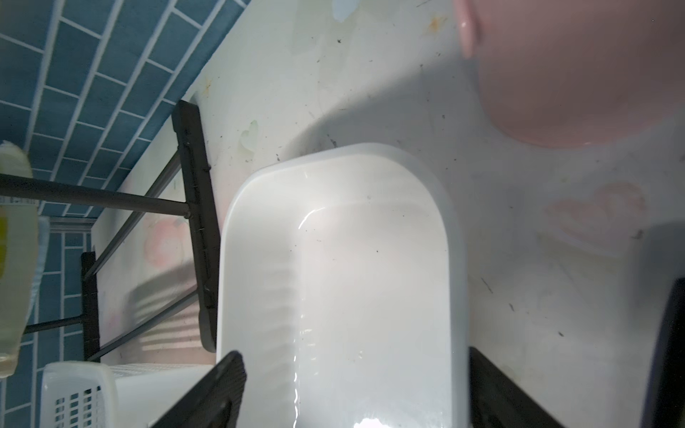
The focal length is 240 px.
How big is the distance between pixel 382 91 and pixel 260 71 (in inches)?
6.56

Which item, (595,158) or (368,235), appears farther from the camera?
(368,235)

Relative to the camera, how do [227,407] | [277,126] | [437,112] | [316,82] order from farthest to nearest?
[277,126], [316,82], [437,112], [227,407]

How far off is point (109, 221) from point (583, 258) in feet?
2.674

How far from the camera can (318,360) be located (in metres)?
0.194

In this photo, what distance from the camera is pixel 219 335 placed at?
0.586ft

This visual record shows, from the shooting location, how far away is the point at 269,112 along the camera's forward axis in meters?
0.258

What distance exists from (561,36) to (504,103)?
0.034 m

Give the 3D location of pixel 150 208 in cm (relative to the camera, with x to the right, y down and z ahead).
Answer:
(-21.0, -1.3, 25.7)

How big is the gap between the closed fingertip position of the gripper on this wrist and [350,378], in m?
0.101

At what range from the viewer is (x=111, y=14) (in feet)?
0.975

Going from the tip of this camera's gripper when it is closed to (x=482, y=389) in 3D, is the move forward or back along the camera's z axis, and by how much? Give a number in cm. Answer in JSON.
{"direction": "back", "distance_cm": 1.7}

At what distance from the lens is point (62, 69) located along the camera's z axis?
33.8 centimetres

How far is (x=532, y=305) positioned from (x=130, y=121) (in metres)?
0.625

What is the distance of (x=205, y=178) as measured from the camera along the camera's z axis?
1.033 ft

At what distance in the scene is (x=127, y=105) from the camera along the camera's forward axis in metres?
0.412

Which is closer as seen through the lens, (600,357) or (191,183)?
(600,357)

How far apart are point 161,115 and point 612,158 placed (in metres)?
0.594

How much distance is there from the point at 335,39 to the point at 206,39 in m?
0.251

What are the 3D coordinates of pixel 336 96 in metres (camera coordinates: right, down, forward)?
(-0.008, -0.101, 0.208)

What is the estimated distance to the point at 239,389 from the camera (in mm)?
91

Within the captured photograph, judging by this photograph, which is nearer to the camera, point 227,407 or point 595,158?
point 227,407

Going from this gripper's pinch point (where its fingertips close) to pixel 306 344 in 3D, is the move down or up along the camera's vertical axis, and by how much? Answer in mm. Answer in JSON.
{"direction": "down", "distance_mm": 45}

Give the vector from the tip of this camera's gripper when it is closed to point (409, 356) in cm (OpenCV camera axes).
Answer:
(4.0, 2.9, 5.8)

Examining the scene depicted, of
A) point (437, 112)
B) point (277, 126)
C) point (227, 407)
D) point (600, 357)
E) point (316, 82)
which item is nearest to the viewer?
point (227, 407)

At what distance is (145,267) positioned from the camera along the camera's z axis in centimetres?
42.5

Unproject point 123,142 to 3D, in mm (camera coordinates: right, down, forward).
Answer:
(-446, -148, 480)
